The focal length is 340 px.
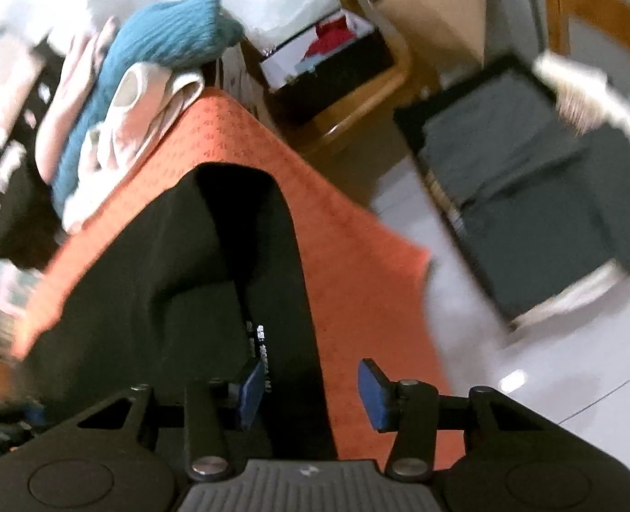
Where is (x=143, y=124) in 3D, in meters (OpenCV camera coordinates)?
(-0.198, -0.158, 0.345)

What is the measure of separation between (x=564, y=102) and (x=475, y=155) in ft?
0.726

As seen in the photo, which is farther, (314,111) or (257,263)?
(314,111)

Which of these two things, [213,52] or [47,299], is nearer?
[213,52]

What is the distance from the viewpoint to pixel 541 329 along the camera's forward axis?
68.7 cm

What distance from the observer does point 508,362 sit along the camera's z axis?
2.339 ft

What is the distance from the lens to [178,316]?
19.7 centimetres

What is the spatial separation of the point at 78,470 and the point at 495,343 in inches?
34.75

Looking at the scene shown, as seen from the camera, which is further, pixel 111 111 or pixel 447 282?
pixel 447 282

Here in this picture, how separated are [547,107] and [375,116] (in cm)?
42.2

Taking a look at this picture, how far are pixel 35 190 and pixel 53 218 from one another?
75mm

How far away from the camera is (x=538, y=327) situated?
2.270 ft

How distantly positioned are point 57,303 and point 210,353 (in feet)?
1.418

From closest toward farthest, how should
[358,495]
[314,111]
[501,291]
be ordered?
[358,495] → [501,291] → [314,111]

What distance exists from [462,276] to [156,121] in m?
0.807

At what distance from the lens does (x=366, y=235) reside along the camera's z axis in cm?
64.9

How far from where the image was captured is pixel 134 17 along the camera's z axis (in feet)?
1.155

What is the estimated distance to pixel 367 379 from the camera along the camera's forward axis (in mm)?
115

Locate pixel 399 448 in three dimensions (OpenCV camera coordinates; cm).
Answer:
(1.8, 3.9, 6.0)

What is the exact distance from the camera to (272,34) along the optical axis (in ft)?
2.759

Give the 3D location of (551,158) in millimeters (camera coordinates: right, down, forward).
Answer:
(315, -138, 366)

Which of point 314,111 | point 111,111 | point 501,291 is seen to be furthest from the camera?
point 314,111

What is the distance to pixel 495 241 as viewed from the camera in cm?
40.4
